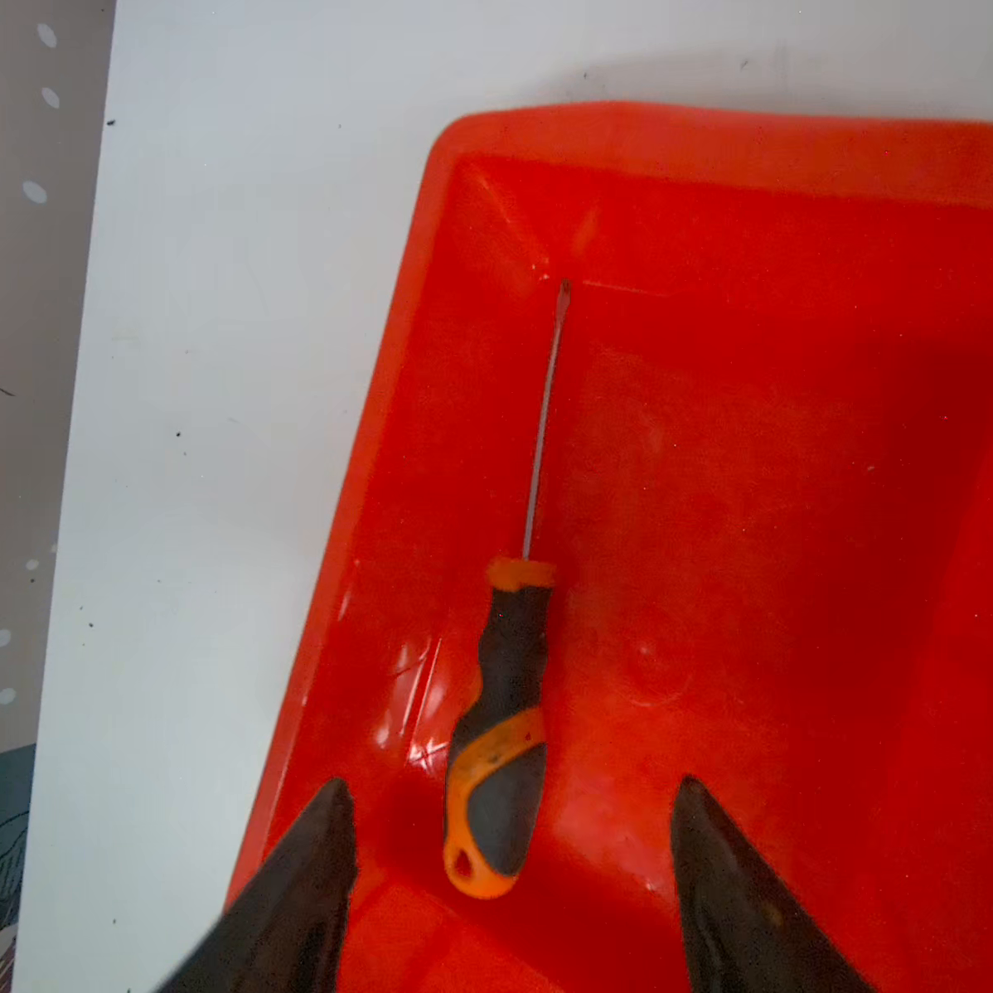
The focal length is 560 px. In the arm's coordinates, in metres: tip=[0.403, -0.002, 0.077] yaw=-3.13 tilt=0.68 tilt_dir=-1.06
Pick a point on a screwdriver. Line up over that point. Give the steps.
Screwdriver: at (496, 742)
Going straight down, the gripper lands at: (587, 708)
Offset right in the picture ~ -0.018 m
Offset up in the picture ~ -0.004 m
Picture right, in the arm's axes = (cos(yaw), sin(yaw)) = (cos(-3.13), sin(-3.13)) = (-1.000, -0.012)
Picture up, in the arm's axes = (-sin(yaw), cos(yaw)) = (0.012, -1.000)
Move = offset right * picture right + offset up * picture up = -0.018 * (-1.000, -0.012) + (-0.004) * (0.012, -1.000) = (0.018, 0.004) m
Goal = tip + move = (0.403, -0.002) + (0.018, 0.004) = (0.421, 0.002) m
Distance to move = sqrt(0.018**2 + 0.004**2) = 0.018 m
Lined up before the move (within 0.02 m)? 0.018 < 0.02, so yes
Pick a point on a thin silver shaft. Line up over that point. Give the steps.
Thin silver shaft: at (562, 303)
Going straight down, the gripper lands at: (587, 708)
Offset right in the picture ~ -0.003 m
Offset up in the picture ~ 0.106 m
Picture right, in the arm's axes = (cos(yaw), sin(yaw)) = (cos(-3.13), sin(-3.13)) = (-1.000, -0.012)
Picture up, in the arm's axes = (-sin(yaw), cos(yaw)) = (0.012, -1.000)
Move = offset right * picture right + offset up * picture up = -0.003 * (-1.000, -0.012) + 0.106 * (0.012, -1.000) = (0.004, -0.106) m
Goal = tip + move = (0.403, -0.002) + (0.004, -0.106) = (0.407, -0.108) m
Distance to move = sqrt(0.004**2 + (-0.106)**2) = 0.106 m
Lined up before the move (within 0.02 m)? 0.106 >= 0.02, so no
